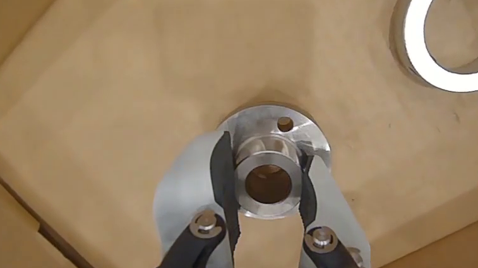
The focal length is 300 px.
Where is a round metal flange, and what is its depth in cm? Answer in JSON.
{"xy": [273, 138], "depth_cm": 12.5}
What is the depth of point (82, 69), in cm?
13.8
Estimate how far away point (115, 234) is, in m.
0.174
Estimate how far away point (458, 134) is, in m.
0.135
